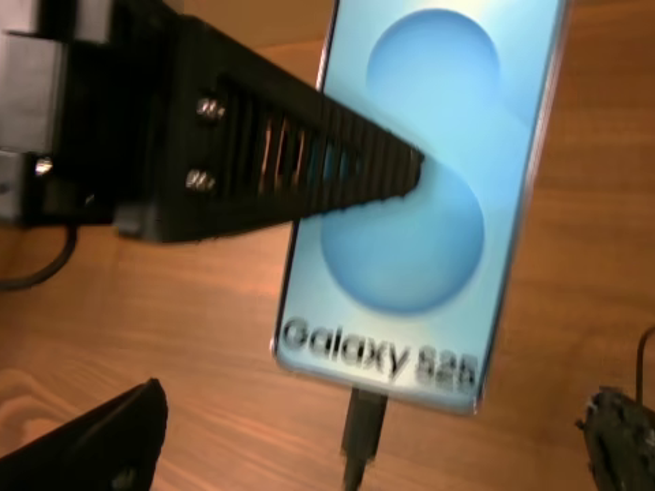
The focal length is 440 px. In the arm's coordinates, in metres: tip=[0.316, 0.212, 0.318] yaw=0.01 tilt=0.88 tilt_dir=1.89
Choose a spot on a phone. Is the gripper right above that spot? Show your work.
Phone: pixel (440, 66)
Where the gripper would land: (429, 413)
Error right in the picture: about 0.017 m
Error up in the picture: about 0.099 m
Picture right, in the arm's axes = (cos(yaw), sin(yaw)) = (cos(0.01), sin(0.01)) = (1.000, 0.010)
Picture up, in the arm's axes = (-sin(yaw), cos(yaw)) = (-0.010, 1.000)
Move = error right * picture right + error up * picture up = 0.017 * (1.000, 0.010) + 0.099 * (-0.010, 1.000) = (0.016, 0.099) m
Goal = tip + move = (0.316, 0.212) + (0.016, 0.099) = (0.332, 0.311) m
Length of the move = sqrt(0.016^2 + 0.099^2) = 0.100 m
Lined up (within 0.02 m)? 0.100 >= 0.02, so no
